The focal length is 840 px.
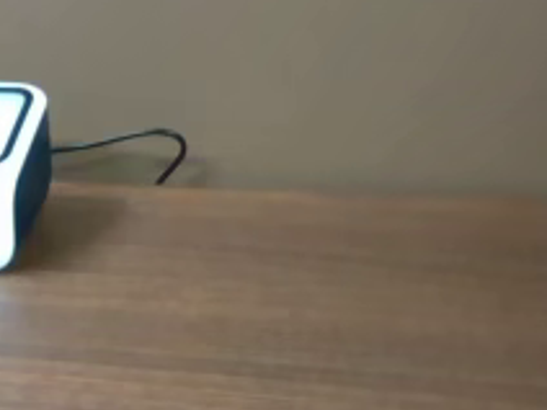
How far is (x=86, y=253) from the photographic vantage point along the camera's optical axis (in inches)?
21.01

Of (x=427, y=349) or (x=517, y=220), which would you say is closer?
(x=427, y=349)

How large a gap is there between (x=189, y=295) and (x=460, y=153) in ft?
0.794

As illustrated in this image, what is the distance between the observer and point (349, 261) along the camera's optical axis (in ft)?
1.742

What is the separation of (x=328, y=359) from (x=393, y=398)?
0.137 feet

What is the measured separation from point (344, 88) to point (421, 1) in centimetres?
7.9

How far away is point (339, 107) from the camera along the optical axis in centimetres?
61.0

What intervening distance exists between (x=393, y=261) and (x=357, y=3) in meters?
0.179

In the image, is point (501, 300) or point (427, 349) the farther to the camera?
point (501, 300)

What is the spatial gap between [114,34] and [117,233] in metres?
0.148

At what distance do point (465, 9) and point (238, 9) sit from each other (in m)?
0.153

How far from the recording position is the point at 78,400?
15.66 inches

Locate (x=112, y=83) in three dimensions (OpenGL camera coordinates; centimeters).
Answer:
(-12.0, 9.0, -61.4)

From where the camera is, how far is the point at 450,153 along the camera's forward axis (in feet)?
2.034

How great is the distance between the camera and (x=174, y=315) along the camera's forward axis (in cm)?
47.0

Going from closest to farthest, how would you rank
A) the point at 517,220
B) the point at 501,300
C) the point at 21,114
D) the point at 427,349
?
1. the point at 427,349
2. the point at 501,300
3. the point at 21,114
4. the point at 517,220

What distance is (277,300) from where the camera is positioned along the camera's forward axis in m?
0.487

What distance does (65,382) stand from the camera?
0.412 metres

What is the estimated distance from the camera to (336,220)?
1.916 ft

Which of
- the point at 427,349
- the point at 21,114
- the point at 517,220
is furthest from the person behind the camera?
the point at 517,220

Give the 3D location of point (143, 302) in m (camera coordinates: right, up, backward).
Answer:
(-0.076, -0.057, -0.480)

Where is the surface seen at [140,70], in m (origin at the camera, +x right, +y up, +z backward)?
(-0.098, 0.098, -0.607)
